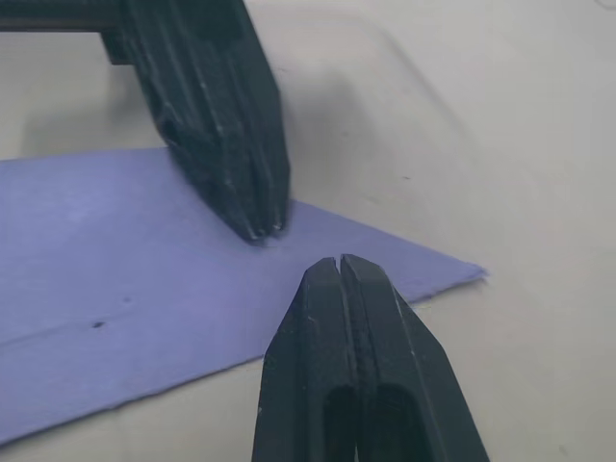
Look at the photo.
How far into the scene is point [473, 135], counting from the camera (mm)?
The camera is 149 mm from point [473, 135].
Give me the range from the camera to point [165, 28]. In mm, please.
93 mm from the camera.
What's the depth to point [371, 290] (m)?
0.074 m.
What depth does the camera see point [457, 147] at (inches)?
I'd say 5.6 in.
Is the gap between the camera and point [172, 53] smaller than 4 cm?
no
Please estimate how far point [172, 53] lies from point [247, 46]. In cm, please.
That's roughly 1.9 cm.
